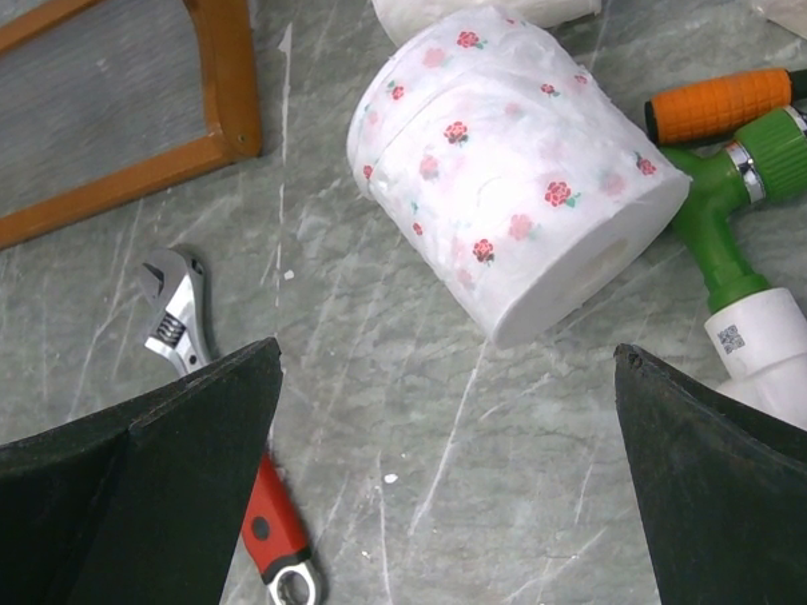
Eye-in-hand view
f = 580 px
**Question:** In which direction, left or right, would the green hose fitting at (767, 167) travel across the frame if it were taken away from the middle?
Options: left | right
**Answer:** right

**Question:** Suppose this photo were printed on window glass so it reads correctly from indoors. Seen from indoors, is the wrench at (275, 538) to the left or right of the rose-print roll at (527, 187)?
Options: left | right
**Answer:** left

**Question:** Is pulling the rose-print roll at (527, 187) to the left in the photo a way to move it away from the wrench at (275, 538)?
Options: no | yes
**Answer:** no

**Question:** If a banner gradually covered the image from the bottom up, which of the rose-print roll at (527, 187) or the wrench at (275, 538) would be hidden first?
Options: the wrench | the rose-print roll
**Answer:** the wrench

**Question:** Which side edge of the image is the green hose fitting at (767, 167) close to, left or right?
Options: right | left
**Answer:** right

